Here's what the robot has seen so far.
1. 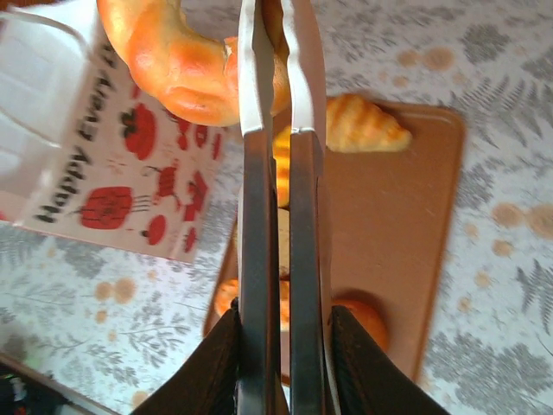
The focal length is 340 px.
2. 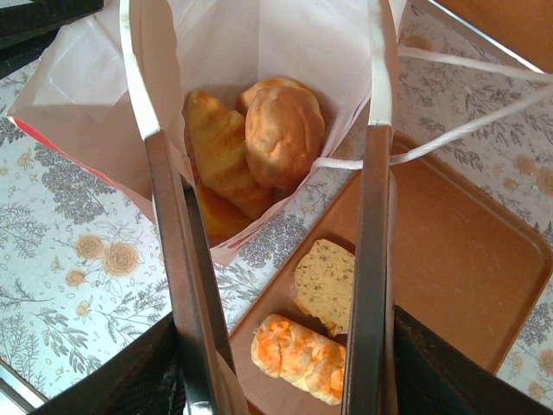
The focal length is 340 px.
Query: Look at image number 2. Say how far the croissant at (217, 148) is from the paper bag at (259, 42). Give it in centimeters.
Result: Straight line: 11.0 cm.
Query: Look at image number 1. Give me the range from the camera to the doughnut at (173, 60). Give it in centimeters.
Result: Approximately 14.2 cm.
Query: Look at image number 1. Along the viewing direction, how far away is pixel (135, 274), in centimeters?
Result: Looks like 51.5 cm.
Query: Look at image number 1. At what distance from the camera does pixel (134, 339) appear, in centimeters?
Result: It's about 48.8 cm away.
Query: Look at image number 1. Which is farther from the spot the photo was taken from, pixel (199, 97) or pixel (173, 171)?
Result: Pixel (173, 171) is farther.
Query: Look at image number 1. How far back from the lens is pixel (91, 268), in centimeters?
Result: Roughly 54.5 cm from the viewpoint.
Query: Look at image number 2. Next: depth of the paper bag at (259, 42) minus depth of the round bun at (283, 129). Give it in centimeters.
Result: It's 4.2 cm deeper.
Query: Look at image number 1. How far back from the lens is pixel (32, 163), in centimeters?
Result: I'd estimate 34.9 cm.
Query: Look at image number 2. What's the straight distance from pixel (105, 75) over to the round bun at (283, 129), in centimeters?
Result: Estimated: 13.3 cm.
